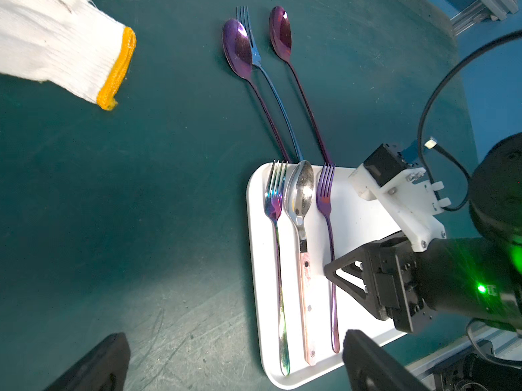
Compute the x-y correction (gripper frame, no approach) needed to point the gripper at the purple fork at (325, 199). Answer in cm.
right by 11.0cm and down by 3.9cm

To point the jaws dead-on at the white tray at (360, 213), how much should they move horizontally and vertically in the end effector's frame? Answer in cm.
right by 17.2cm and down by 6.9cm

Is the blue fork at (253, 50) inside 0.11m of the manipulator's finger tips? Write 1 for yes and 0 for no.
0

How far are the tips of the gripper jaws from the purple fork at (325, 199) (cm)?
22.2cm

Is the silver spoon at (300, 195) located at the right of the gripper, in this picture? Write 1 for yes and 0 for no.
1

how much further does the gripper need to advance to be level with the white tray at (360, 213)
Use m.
0.210m

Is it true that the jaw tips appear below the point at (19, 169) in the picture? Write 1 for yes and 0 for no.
1

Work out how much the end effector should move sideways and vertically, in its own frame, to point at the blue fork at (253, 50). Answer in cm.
right by 1.9cm and up by 11.7cm

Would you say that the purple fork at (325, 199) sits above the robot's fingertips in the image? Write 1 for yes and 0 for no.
1

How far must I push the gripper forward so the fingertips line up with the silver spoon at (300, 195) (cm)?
16.1cm

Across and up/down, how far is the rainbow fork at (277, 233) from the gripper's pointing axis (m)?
right by 0.044m and down by 0.054m

